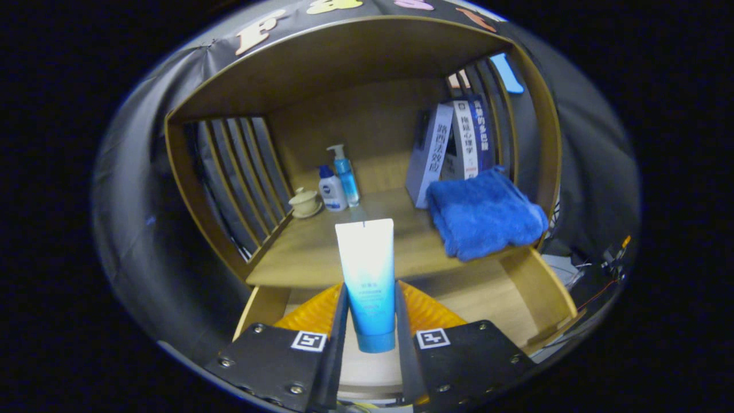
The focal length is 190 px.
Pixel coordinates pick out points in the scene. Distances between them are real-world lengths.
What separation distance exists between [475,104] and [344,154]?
0.37 m

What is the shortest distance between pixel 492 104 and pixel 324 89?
0.40m

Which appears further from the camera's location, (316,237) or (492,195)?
(316,237)

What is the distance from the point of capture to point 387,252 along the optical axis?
11.6cm

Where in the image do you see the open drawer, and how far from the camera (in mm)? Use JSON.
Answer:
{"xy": [504, 304], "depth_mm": 242}

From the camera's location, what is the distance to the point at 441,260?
254mm

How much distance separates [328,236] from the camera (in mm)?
385

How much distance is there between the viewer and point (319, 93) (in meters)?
0.40

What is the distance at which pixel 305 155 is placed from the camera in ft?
1.66

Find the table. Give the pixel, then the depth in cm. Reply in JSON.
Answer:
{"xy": [321, 252], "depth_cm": 33.9}

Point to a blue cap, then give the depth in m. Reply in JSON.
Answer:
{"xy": [325, 172], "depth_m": 0.440}

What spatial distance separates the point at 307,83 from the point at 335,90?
13.7cm

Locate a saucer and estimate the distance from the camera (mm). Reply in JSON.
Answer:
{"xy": [308, 215], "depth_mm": 483}

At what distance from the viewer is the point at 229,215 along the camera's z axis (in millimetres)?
575

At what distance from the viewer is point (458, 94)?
0.36 m

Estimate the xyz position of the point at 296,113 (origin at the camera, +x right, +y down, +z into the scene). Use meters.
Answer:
(-0.216, -0.334, 0.437)

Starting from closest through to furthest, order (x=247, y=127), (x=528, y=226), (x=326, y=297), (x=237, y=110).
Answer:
(x=326, y=297) < (x=528, y=226) < (x=237, y=110) < (x=247, y=127)

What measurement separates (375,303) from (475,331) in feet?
0.24

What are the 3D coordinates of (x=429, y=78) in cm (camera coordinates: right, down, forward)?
(16.5, -44.2, 37.5)

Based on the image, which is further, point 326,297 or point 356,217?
point 356,217

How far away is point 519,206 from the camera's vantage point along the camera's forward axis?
8.63 inches
